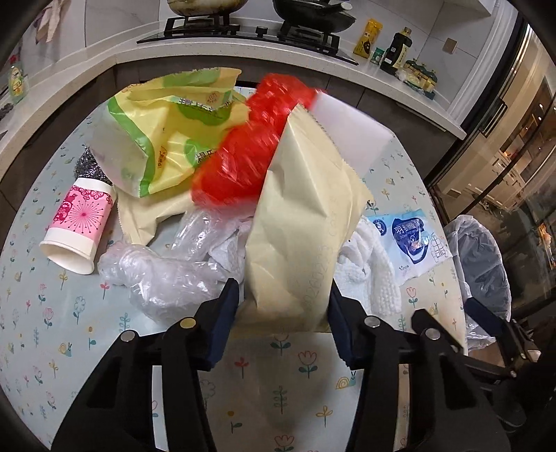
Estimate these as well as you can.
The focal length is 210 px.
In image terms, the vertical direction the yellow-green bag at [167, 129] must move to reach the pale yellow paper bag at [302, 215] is down.
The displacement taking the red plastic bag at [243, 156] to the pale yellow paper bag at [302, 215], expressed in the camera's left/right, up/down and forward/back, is 0.033 m right, 0.037 m down and 0.019 m back.
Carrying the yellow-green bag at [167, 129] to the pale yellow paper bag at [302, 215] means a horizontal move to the right in the frame.
